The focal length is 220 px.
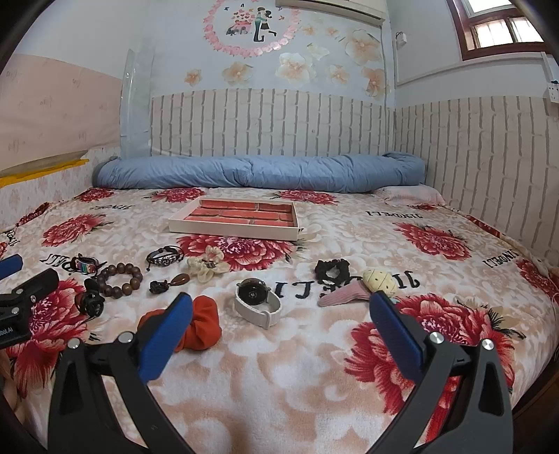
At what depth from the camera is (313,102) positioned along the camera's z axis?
1.30 m

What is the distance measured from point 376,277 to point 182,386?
29.7 centimetres

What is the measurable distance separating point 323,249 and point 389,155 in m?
1.11

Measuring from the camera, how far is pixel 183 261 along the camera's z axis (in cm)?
39.2

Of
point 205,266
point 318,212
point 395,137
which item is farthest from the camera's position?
point 395,137

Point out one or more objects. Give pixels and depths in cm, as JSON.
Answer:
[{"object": "cream clip", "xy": [379, 280], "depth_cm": 29.7}, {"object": "black scrunchie", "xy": [332, 271], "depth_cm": 39.1}, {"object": "pink hair clip", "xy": [346, 295], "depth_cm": 30.2}, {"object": "white-strap watch", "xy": [259, 302], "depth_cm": 29.9}, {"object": "orange scrunchie", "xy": [203, 327], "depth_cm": 19.1}, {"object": "shallow tray", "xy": [231, 231], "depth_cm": 50.4}]

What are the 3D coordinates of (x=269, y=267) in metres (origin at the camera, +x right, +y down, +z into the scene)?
(-0.019, 0.072, 0.401)

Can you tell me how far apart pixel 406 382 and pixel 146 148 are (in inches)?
69.62

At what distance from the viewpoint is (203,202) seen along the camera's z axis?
71.5 cm

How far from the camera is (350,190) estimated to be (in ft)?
3.51

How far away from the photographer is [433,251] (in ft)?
1.55

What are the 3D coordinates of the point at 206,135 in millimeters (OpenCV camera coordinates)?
(-509, -649, 1331)

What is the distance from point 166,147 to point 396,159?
1554mm

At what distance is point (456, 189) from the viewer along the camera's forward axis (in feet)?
2.74

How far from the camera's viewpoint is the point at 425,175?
1.09 metres

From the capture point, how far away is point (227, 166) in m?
1.03

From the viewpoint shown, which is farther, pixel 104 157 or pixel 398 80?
pixel 398 80

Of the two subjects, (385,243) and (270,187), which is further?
(270,187)
